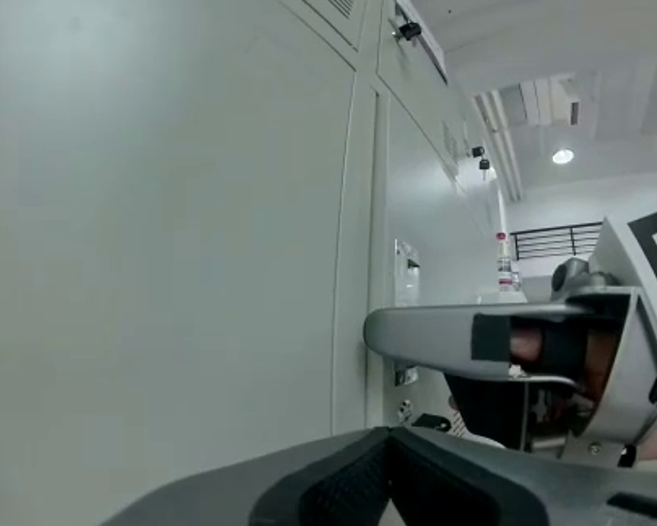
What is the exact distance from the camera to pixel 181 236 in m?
0.090

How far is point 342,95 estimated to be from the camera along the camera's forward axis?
172 millimetres

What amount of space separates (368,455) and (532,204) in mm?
7689

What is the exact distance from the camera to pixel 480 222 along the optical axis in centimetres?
46.3

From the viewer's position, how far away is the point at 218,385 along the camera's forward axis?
0.087 metres

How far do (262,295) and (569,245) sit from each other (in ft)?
24.375

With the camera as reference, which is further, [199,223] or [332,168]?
[332,168]

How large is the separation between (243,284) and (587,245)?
747.3 centimetres

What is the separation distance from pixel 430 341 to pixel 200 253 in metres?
0.107

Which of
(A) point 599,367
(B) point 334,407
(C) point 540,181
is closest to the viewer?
(A) point 599,367

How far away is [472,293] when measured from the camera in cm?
34.7

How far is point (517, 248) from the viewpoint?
5521mm

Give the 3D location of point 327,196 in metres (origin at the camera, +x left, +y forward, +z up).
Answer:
(0.001, 0.147, 0.039)

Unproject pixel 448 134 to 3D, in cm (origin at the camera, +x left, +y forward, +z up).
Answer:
(-18.9, 37.0, 22.5)

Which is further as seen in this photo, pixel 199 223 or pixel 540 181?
pixel 540 181

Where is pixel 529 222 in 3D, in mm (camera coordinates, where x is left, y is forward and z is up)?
(-5270, 5302, 1328)

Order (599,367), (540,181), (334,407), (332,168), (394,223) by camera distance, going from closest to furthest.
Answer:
(599,367), (334,407), (332,168), (394,223), (540,181)

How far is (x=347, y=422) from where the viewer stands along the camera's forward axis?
12.6 centimetres

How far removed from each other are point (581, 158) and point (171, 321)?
711.7 centimetres

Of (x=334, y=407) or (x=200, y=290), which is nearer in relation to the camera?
(x=200, y=290)

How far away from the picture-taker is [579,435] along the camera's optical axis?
55mm

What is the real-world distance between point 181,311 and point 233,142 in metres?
0.075

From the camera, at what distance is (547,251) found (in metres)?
4.886
